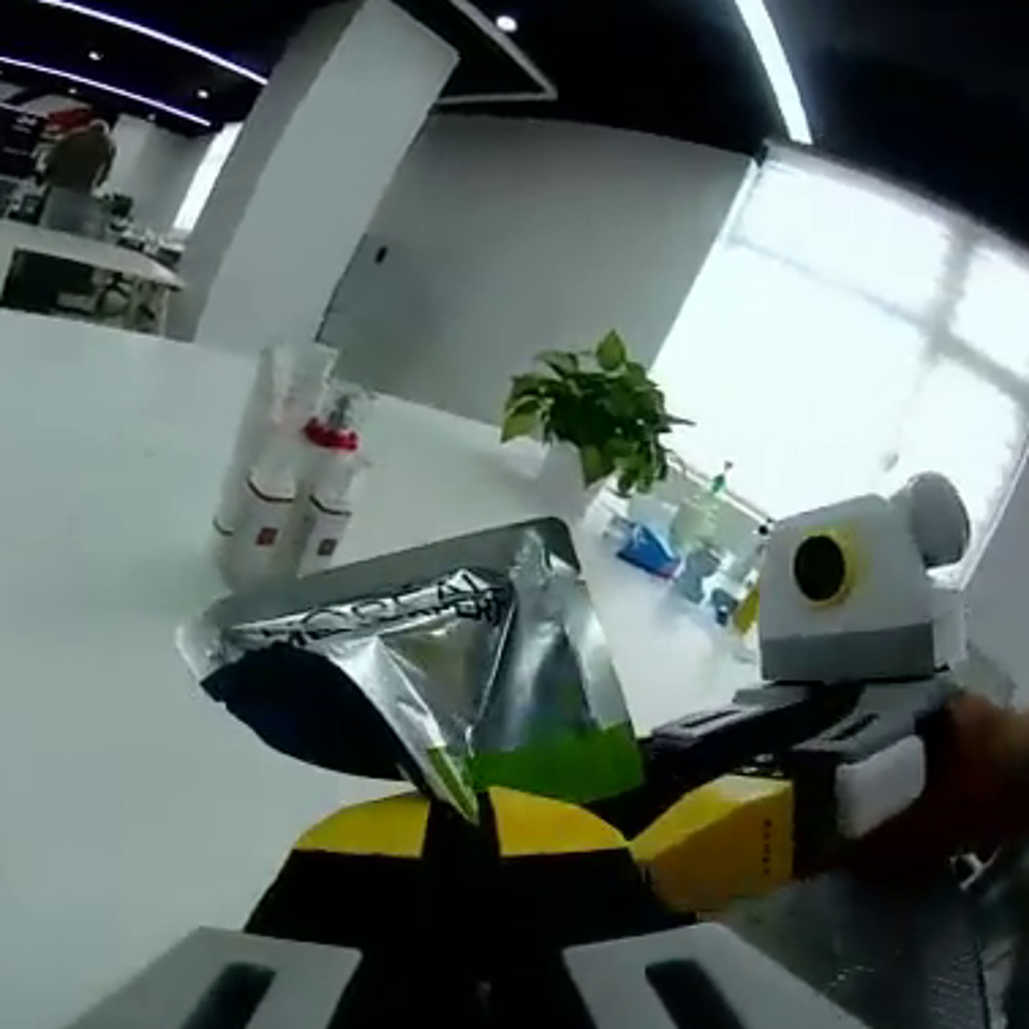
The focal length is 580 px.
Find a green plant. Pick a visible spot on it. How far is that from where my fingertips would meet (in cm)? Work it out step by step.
Where the fingertips would meet: at (442, 748), depth ≈ 12.4 cm
Green plant: at (594, 398), depth ≈ 109.1 cm
Forward = object depth - fingertip depth = 109.1 - 12.4 = 96.7 cm
Right of the fingertips ≈ 28.1 cm
Down from the fingertips ≈ -30.2 cm
Distance = √(forward² + right² + down²) = √(96.7² + 28.1² + (-30.2)²) = 105.1 cm
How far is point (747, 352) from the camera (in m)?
2.243
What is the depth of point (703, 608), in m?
0.978
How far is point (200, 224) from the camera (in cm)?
252.7
